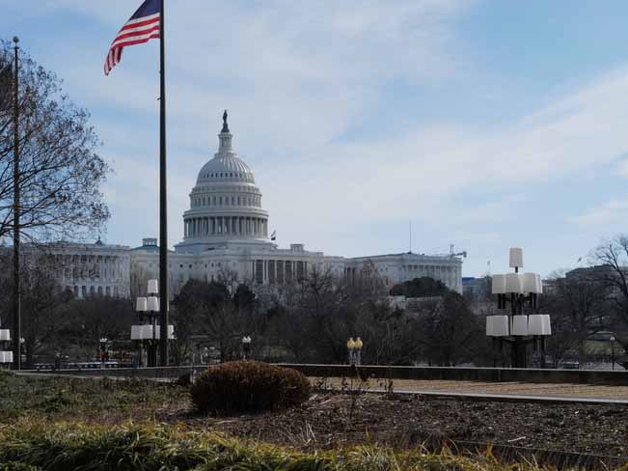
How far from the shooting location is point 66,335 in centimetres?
7322

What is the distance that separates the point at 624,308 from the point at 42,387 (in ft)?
211

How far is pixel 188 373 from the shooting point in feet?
75.7

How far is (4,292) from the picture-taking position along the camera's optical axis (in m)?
53.6

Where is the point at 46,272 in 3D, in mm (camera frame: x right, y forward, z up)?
(-8652, 34838, -1204)

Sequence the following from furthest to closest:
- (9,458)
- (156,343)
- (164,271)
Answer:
(156,343)
(164,271)
(9,458)

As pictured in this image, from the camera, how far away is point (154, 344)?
30077 millimetres

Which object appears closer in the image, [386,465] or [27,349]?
[386,465]

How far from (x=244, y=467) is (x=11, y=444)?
3131mm

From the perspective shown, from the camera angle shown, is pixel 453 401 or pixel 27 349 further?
pixel 27 349

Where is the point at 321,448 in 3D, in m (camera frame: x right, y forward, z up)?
(0.07, 9.44, -1.88)

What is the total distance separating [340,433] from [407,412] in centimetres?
227

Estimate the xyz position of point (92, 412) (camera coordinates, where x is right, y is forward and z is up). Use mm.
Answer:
(-2943, 14255, -2349)

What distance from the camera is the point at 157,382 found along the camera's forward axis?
19.7 metres

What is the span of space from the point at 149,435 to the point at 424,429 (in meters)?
2.85

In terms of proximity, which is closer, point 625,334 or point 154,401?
point 154,401

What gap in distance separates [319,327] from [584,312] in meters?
21.1

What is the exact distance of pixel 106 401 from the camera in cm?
1605

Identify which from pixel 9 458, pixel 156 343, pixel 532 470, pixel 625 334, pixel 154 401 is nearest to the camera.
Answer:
pixel 532 470

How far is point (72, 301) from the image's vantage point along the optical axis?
78681 mm

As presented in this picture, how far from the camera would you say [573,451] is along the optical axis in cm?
914

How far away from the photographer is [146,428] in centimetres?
1025

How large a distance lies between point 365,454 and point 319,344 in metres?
52.6
